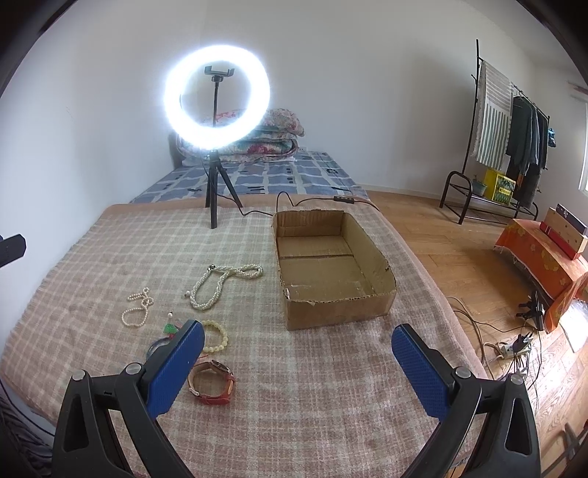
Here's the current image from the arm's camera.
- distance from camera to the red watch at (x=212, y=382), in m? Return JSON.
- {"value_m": 0.242}
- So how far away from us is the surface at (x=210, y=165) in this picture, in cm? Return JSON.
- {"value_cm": 53.6}
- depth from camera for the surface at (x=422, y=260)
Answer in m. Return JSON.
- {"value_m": 1.056}
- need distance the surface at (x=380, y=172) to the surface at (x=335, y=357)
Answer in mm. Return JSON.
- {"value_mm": 1868}
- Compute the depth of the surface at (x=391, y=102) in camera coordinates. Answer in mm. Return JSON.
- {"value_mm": 1410}
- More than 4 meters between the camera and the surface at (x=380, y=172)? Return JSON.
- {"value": false}
